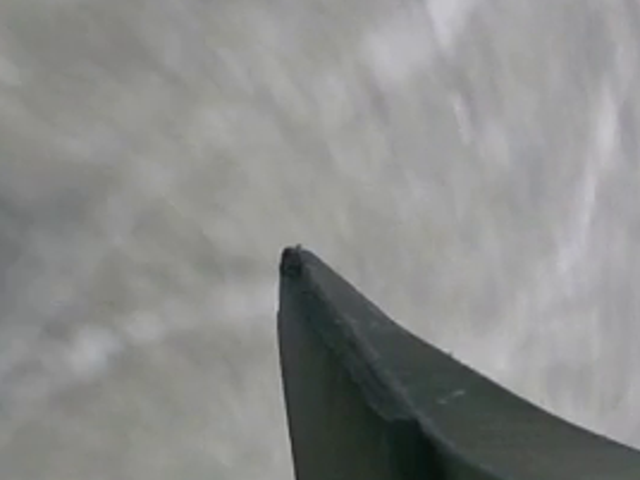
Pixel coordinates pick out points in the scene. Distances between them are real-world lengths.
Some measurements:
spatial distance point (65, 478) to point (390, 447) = 29.9 centimetres
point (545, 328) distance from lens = 48.2 centimetres
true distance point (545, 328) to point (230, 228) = 19.0 centimetres
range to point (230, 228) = 36.6 centimetres
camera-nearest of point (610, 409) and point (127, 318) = Point (127, 318)
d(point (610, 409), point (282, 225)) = 23.8 centimetres
